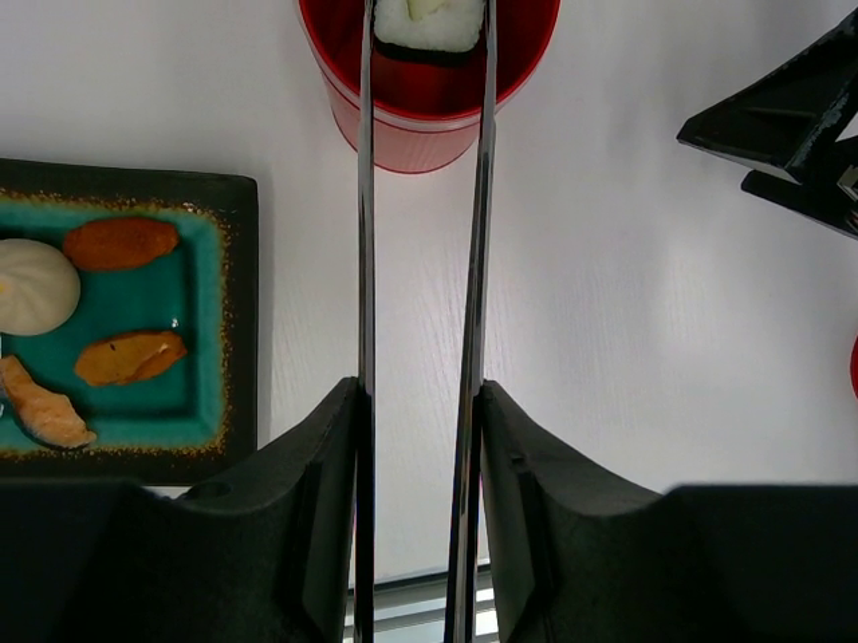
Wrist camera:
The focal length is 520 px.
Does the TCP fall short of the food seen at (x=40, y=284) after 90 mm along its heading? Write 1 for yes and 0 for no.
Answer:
1
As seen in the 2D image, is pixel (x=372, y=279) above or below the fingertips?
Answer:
above
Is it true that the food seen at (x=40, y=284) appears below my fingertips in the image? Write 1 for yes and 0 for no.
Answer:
0
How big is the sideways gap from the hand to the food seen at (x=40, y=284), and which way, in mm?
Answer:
left by 230
